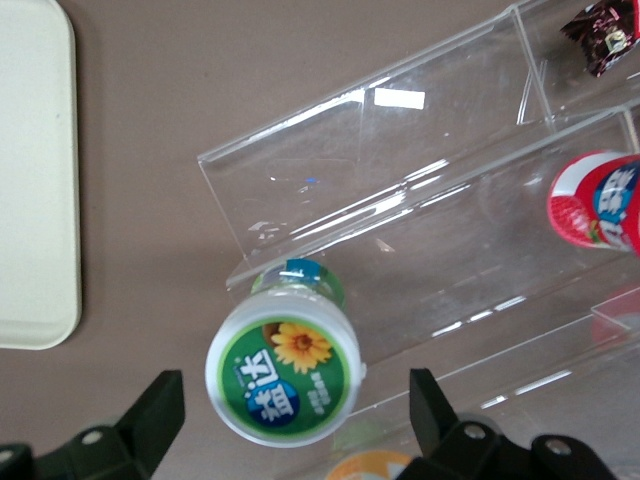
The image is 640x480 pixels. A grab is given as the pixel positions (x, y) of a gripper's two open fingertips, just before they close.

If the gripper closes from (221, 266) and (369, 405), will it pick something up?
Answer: Yes

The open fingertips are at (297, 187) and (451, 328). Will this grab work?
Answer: No

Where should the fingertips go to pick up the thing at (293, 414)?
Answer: [[200, 321], [385, 366]]

